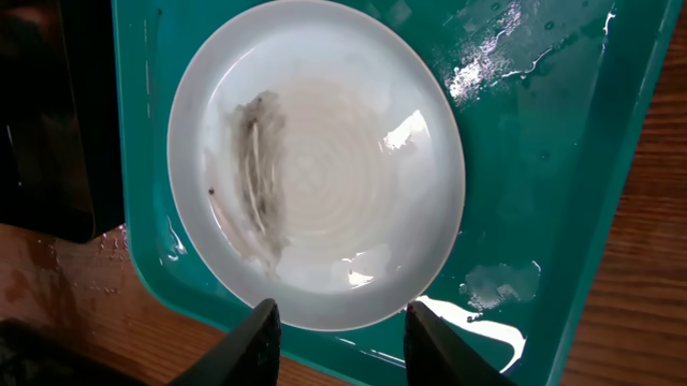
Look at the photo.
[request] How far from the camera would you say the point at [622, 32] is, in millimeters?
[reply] 141 millimeters.
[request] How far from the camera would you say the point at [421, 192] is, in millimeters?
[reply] 185 millimeters.
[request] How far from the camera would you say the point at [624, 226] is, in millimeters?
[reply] 157 millimeters.
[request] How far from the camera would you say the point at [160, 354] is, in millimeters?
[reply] 312 millimeters.
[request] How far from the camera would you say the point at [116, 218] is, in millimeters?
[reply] 273 millimeters.
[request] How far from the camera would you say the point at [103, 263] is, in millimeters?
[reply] 315 millimeters.
